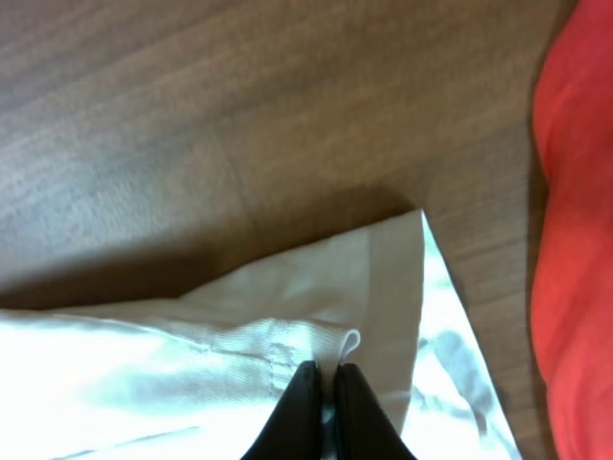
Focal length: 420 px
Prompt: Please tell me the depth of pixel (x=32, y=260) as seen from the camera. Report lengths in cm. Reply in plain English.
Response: From the lens, pixel (x=32, y=260) is about 22.9 cm away.

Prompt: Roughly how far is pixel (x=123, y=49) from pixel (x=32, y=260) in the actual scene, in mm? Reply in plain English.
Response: The distance from pixel (x=123, y=49) to pixel (x=32, y=260) is 122 mm.

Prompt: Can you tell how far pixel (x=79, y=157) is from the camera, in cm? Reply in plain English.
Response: Pixel (x=79, y=157) is at a depth of 20.8 cm.

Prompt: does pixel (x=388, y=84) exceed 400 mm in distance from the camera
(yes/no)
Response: no

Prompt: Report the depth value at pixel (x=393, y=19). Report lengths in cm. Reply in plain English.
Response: Pixel (x=393, y=19) is at a depth of 17.2 cm.

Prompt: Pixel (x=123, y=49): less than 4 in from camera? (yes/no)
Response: no

